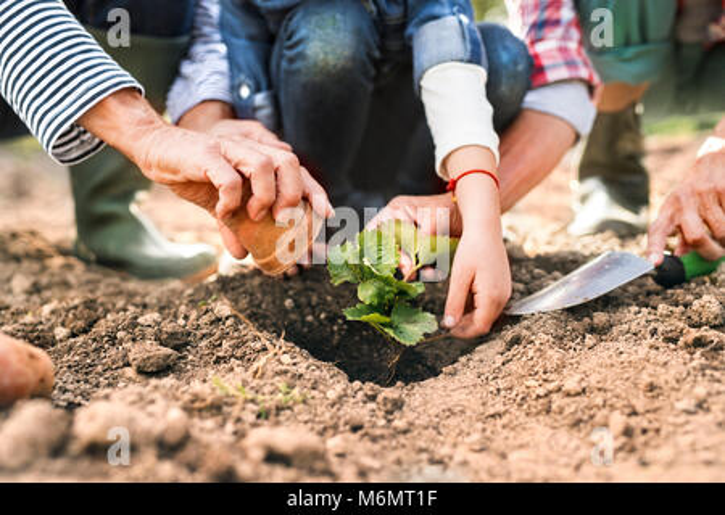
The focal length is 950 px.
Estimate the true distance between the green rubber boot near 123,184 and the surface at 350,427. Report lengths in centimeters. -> About 54.2 centimeters.
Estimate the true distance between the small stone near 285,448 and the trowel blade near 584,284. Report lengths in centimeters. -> About 31.3 centimeters.
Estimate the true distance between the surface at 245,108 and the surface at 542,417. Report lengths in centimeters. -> About 43.0 centimeters.
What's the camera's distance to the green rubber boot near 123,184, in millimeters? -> About 1089 millimeters.
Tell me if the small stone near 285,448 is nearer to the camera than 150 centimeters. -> Yes.
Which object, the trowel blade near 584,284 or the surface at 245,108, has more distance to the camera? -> The surface at 245,108.
